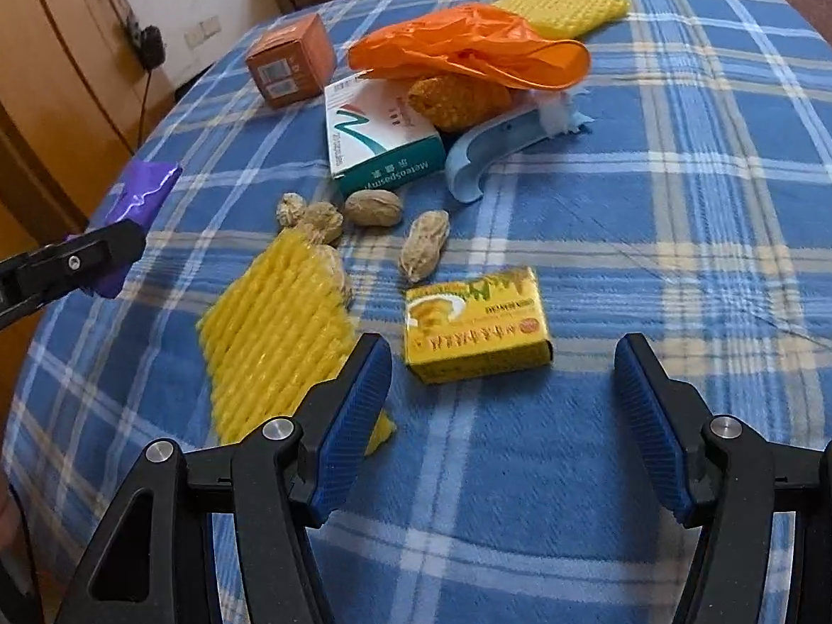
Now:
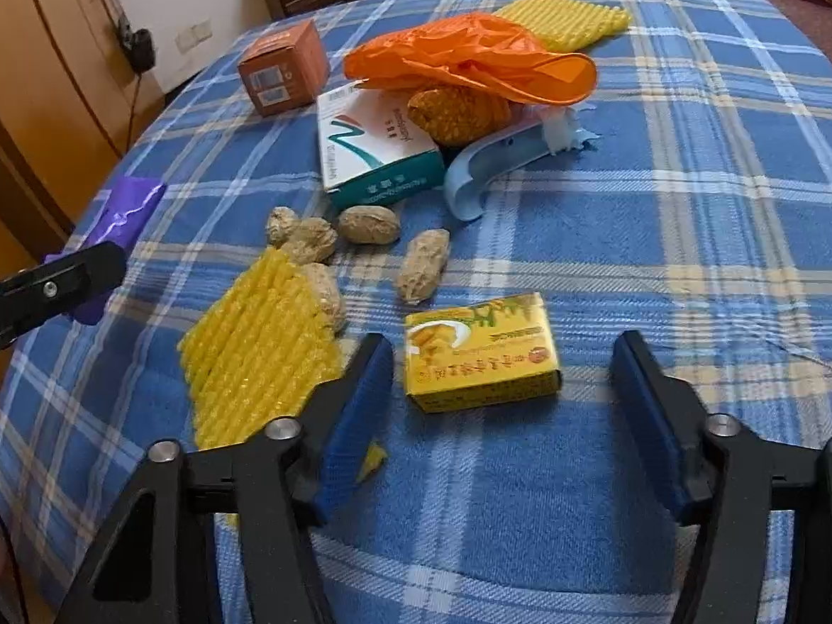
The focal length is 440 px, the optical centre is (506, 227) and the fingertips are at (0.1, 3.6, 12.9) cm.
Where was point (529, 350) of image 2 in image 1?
[520, 321]
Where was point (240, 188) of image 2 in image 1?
[250, 177]
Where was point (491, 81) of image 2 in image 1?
[488, 69]
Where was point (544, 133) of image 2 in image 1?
[541, 118]
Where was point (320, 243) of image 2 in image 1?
[328, 226]
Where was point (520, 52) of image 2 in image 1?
[515, 40]
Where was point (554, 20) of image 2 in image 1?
[553, 8]
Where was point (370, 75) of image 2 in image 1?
[373, 66]
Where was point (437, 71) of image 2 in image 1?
[437, 61]
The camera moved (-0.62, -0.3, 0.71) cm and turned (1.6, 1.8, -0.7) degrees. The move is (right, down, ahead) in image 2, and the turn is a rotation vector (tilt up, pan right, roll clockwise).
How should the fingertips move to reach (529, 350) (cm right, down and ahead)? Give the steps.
Same point in image 1: (520, 321)
Lens distortion: small
Corrected for the turn = (520, 321) rotated by (-1.6, -1.8, 0.7) degrees = (505, 334)
Shift in x = 505 - 529 = -24 px
Pixels from centre = 505 - 506 = -1 px
Depth = (focal length * move right - pixels from centre * move ahead) / shift = (440 * (-0.62) - (-1) * 0.71) / (-24) = (-272.8 - (-0.71)) / (-24) = -272.09 / (-24) = 11.3 cm
Right of the camera = (x - centre x) * depth / focal length = (529 - 506) * 11.3 / 440 = 0.6 cm
Down from the camera = (y - centre y) * depth / focal length = (350 - 227) * 11.3 / 440 = 3.2 cm
From the fingertips = (right, down, depth) - fingertips = (0.6, 3.2, 11.3) - (0.1, 3.6, 12.9) = (0.5, -0.4, -1.6) cm
Between the fingers? yes
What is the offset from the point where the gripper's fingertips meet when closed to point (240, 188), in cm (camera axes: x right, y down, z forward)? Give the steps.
Same point in image 1: (250, 177)
Lens distortion: too large to triangulate
Estimated depth ≈ 20.6 cm
Right of the camera ≈ -14.5 cm
Down from the camera ≈ -2.2 cm
From the fingertips = (right, down, depth) - fingertips = (-14.5, -2.2, 20.6) - (0.1, 3.6, 12.9) = (-14.6, -5.8, 7.7) cm
Between the fingers? no
